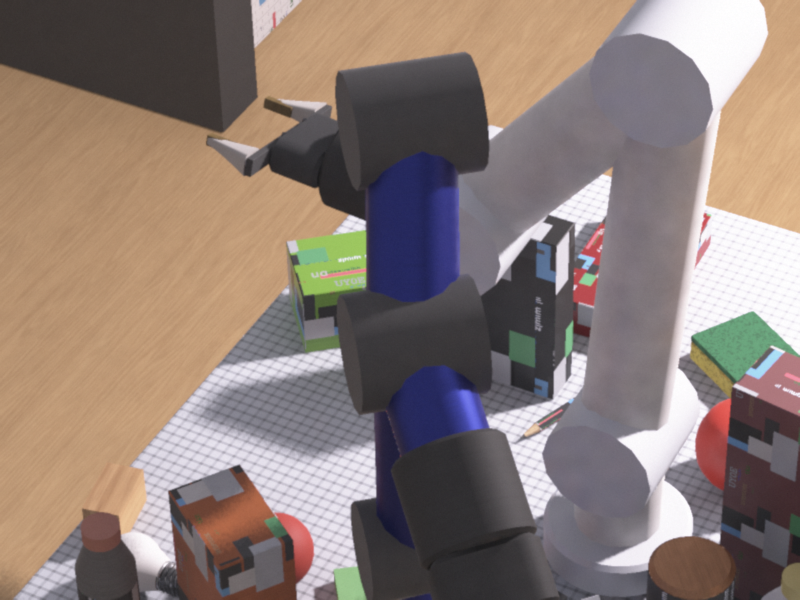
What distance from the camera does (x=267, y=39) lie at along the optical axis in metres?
3.904

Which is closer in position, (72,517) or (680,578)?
(680,578)

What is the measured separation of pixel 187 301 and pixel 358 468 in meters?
1.182

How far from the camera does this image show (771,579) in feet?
7.020

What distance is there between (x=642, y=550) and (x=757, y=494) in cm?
12.8

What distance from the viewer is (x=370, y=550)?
6.317ft

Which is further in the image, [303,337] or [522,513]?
[303,337]

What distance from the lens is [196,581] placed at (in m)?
2.082

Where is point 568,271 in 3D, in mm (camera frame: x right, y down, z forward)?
(143, -24, 2304)

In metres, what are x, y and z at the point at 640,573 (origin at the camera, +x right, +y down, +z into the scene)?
(0.192, 0.218, 2.169)

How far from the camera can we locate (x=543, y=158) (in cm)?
196.7

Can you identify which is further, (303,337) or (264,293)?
(264,293)

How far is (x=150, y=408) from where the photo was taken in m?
3.307

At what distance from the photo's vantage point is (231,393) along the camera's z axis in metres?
2.386

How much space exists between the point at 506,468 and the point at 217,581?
1.447ft

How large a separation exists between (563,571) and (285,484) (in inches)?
10.17

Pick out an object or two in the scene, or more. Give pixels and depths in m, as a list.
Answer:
- bottle [105, 561]: 2.067 m

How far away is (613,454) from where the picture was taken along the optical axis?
2.096 m
